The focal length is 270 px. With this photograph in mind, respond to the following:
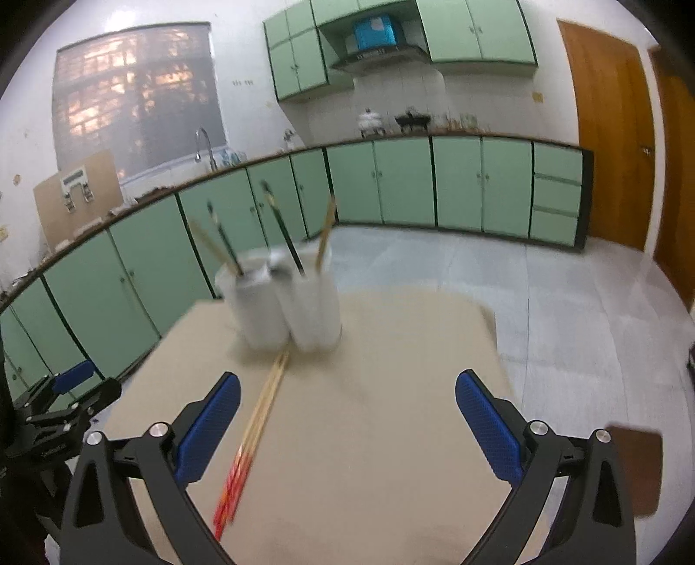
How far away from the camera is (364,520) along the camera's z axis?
0.537 feet

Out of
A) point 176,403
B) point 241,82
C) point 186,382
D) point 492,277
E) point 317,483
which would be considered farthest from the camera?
point 241,82

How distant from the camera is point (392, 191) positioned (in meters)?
1.998

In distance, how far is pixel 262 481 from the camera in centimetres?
20.3

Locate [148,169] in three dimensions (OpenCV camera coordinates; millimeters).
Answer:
(-1406, -895, 1328)

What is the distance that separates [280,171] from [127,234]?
3.759 feet

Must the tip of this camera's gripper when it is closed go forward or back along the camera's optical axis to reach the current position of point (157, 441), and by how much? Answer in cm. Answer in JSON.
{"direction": "back", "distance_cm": 7.5}

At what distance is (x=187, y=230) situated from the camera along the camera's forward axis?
1.260 meters

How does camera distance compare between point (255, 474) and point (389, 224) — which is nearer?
point (255, 474)

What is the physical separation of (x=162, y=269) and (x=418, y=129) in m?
2.095

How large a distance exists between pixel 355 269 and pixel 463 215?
929 millimetres

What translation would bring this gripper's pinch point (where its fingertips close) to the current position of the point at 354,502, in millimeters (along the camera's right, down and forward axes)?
(4, 141, 51)

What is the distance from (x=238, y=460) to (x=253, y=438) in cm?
3.3

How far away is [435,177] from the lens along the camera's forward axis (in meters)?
1.740

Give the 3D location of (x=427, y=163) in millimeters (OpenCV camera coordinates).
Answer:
(578, -964, 1711)

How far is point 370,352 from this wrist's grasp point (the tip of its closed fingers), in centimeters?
21.2

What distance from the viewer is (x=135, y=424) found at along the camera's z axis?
26.0 centimetres

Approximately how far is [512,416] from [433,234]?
2.055 meters

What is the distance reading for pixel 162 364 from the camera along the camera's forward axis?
14.47 inches

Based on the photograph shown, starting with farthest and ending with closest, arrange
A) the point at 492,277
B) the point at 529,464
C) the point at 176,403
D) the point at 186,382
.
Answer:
1. the point at 492,277
2. the point at 186,382
3. the point at 176,403
4. the point at 529,464

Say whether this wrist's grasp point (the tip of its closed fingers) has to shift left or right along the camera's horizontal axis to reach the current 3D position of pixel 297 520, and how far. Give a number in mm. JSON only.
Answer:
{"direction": "left", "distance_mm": 44}

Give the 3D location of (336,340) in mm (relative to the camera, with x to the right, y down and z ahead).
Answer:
(-15, 60, 362)

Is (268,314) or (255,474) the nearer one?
(255,474)

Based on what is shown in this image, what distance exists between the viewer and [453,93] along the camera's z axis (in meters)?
1.663

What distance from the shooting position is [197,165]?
1660 mm

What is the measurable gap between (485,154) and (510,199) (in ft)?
1.144
